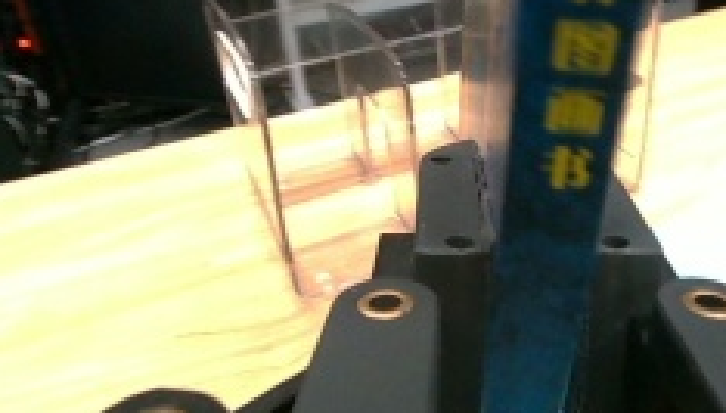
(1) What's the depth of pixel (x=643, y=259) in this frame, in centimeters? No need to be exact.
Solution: 8 centimeters
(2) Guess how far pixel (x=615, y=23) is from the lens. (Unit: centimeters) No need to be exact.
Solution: 5 centimeters
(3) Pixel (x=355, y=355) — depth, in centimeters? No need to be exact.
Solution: 7 centimeters
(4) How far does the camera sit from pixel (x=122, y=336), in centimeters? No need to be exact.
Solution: 40 centimeters
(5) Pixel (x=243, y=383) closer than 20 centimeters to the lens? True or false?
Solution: false
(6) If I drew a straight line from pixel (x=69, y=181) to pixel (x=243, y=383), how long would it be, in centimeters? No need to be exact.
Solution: 27 centimeters
